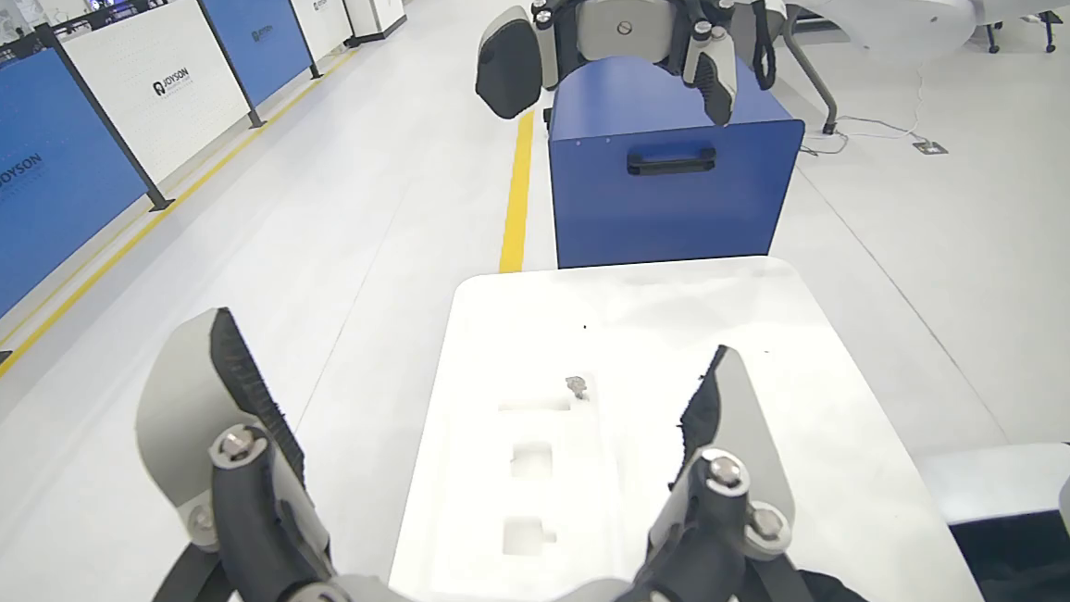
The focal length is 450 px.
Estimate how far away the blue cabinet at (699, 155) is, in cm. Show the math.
Real span ~ 40.7 cm
Edges: (550, 166), (799, 149)
Span in pixels = sqrt((799 - 550)**2 + (166 - 149)**2) = 250 px
Depth = focal length * real span / span in pixels = 450 * 40.7 / 250 = 73.3 cm
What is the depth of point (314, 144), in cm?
333.3
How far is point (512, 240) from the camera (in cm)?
200.9
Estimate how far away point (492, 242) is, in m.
2.025
